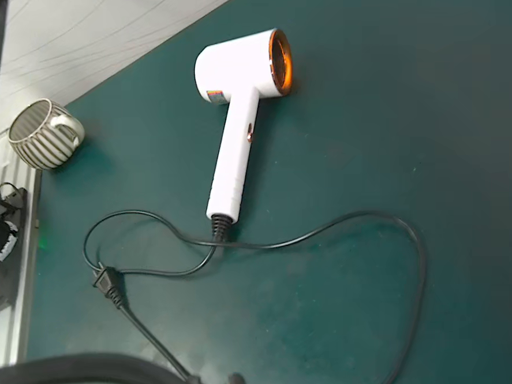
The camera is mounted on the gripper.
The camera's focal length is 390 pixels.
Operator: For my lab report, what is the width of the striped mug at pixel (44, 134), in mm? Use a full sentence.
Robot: The width across the striped mug at pixel (44, 134) works out to 102 mm.
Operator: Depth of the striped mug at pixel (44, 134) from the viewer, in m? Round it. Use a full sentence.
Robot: The camera is separated from the striped mug at pixel (44, 134) by 0.60 m.
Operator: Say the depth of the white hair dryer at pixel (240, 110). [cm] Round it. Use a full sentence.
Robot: The distance between the lens and the white hair dryer at pixel (240, 110) is 48 cm.
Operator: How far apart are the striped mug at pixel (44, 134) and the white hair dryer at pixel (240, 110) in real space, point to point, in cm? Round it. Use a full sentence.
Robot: From the striped mug at pixel (44, 134) to the white hair dryer at pixel (240, 110) it is 32 cm.
